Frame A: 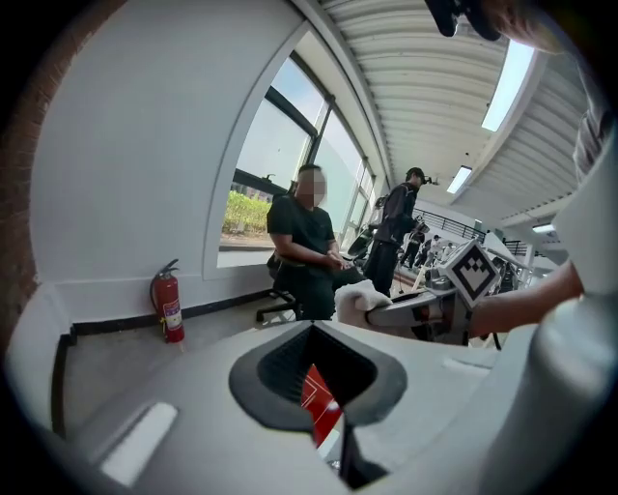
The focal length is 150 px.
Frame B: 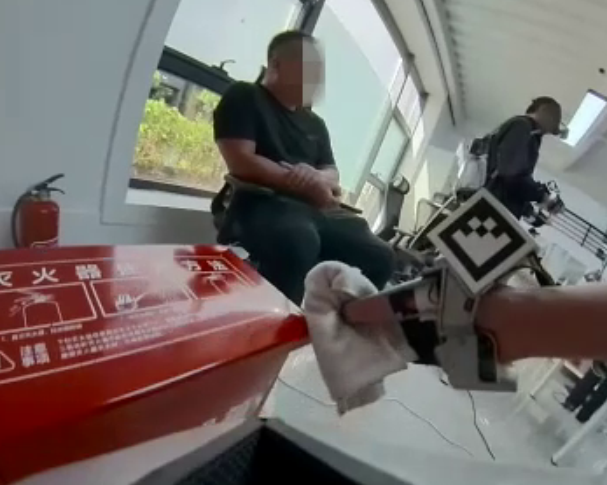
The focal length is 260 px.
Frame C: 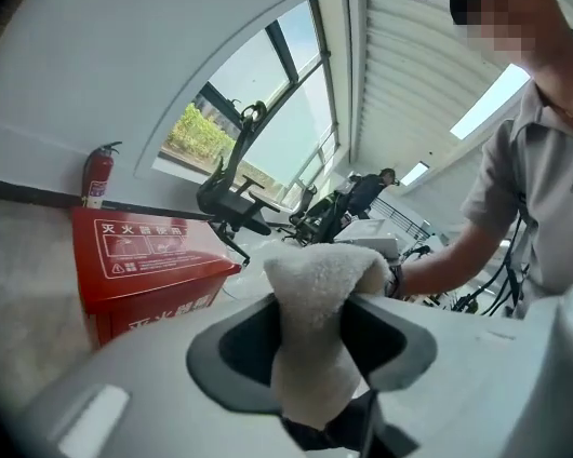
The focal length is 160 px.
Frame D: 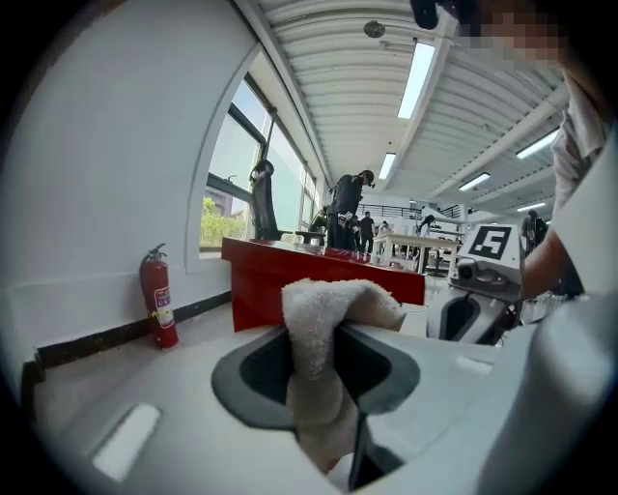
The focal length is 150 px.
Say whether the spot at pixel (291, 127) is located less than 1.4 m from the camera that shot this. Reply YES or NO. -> NO.
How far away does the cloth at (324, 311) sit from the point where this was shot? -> Approximately 0.08 m.
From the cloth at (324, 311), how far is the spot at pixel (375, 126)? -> Approximately 3.36 m.
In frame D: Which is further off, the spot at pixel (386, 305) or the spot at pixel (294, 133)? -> The spot at pixel (294, 133).
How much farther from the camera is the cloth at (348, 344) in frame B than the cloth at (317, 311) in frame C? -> 0.20 m.
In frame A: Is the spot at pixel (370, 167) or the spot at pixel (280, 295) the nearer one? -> The spot at pixel (280, 295).
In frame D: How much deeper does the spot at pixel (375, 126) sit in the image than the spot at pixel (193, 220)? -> Approximately 1.37 m.
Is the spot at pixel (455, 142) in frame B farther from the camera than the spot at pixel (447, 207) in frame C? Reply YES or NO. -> YES.
